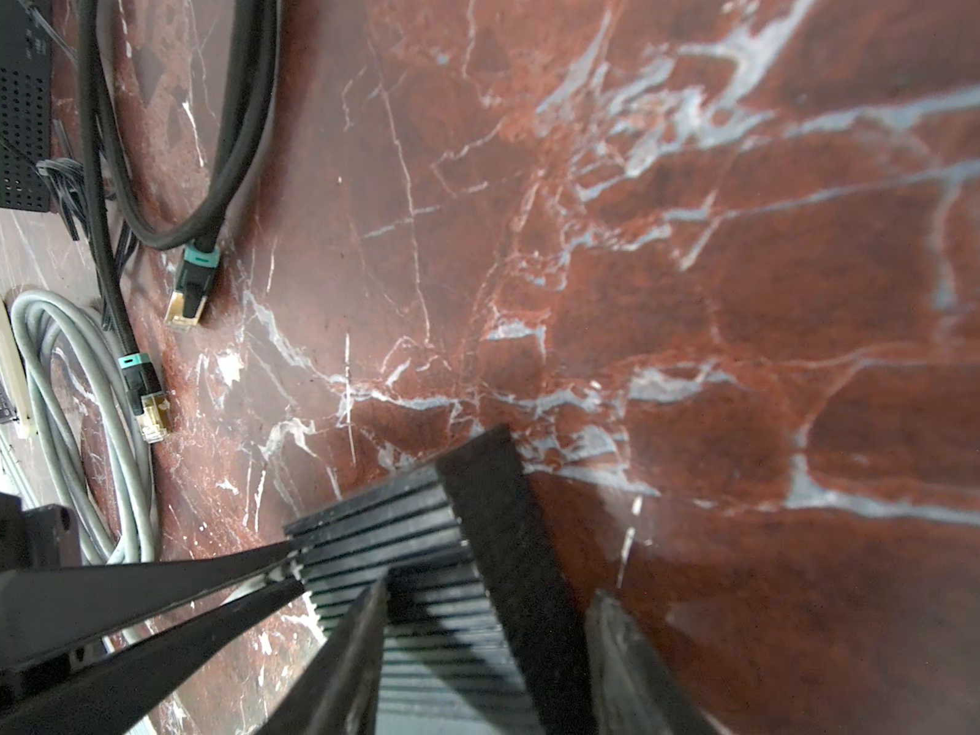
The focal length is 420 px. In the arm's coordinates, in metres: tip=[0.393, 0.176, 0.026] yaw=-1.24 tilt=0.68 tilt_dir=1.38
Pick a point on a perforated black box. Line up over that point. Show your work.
Perforated black box: pixel (22, 108)
Going straight down, the gripper lands at: (476, 607)
Error right in the picture ≈ -0.342 m
Error up in the picture ≈ 0.177 m
Picture right, in the arm's axes = (cos(yaw), sin(yaw)) = (cos(-1.24), sin(-1.24)) = (0.325, -0.946)
Picture up, in the arm's axes = (-sin(yaw), cos(yaw)) = (0.946, 0.325)
Move = error right × picture right + error up × picture up = -0.342 × (0.325, -0.946) + 0.177 × (0.946, 0.325) = (0.056, 0.381) m
Goal = tip + move = (0.393, 0.176) + (0.056, 0.381) = (0.449, 0.557) m
Length of the move = √(0.056² + 0.381²) = 0.385 m
Lined up before moving (within 0.02 m)? 0.385 ≥ 0.02, so no
